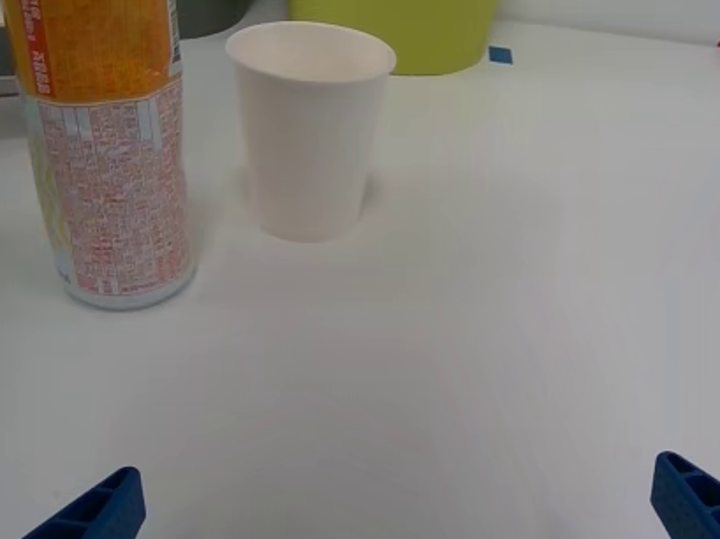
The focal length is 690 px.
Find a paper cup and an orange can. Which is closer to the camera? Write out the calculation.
Paper cup: at (310, 127), depth ≈ 27.9 cm
Orange can: at (95, 113), depth ≈ 21.9 cm
Compare the depths: 21.9 < 27.9
Answer: orange can
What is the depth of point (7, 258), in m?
0.290
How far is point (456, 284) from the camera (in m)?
0.311
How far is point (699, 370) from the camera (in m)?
0.283
